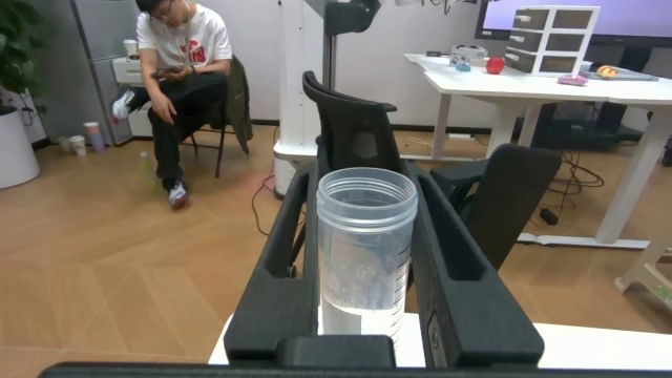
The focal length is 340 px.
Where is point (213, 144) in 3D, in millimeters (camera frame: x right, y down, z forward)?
(-907, -337, 2634)

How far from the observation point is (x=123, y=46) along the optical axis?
254.3 centimetres

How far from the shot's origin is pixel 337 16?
1.501 m

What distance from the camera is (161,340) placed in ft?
3.559

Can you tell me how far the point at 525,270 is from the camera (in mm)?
1423

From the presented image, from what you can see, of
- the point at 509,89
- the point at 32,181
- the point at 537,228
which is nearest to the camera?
the point at 509,89

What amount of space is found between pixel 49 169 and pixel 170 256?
140.6cm

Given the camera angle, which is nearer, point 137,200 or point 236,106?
point 137,200

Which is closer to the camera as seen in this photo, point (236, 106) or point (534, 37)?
point (534, 37)

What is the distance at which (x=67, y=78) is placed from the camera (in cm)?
231.9

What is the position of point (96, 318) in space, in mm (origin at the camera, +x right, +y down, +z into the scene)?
(-808, 452, 1157)

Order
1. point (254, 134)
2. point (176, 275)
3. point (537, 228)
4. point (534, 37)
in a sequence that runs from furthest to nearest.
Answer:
point (254, 134)
point (537, 228)
point (534, 37)
point (176, 275)

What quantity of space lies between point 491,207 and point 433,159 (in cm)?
179.6

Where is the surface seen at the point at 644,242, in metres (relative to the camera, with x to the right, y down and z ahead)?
(1.501, 0.260, 1.604)

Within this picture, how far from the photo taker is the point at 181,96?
5.458ft

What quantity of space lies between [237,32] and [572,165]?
2.758 metres

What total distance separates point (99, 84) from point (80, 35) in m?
0.318

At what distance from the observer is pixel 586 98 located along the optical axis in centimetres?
119.7

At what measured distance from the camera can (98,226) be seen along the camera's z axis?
1.639 meters

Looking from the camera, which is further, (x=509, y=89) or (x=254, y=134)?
(x=254, y=134)

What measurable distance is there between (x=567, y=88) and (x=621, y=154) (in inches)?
74.22

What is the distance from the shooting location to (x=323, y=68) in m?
1.618

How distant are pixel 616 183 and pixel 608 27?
1061mm
